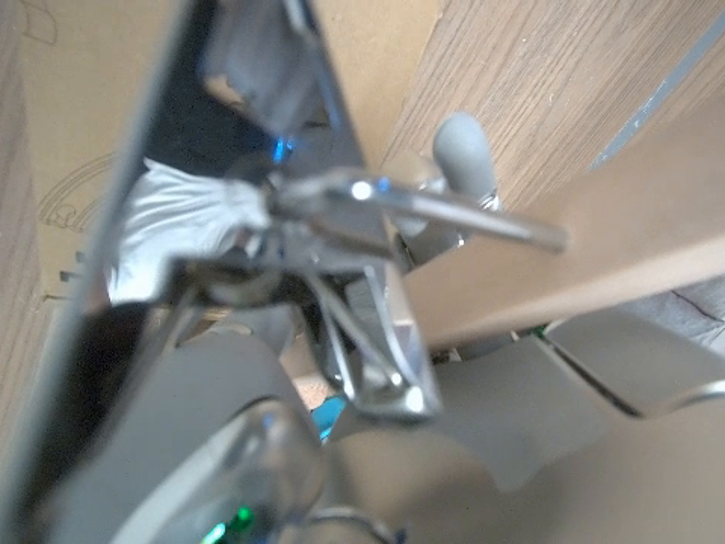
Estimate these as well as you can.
- Can you tell how far the spot at [508, 111] is from the camera in centimetres?
= 26.7
- What's the depth of the spot at [577, 124] in this frame in centimetres?
= 29.0
- Estimate, in the real 3D scene, the distance from the spot at [508, 111] to the spot at [32, 254]. (Unit: centimetres)
= 35.2
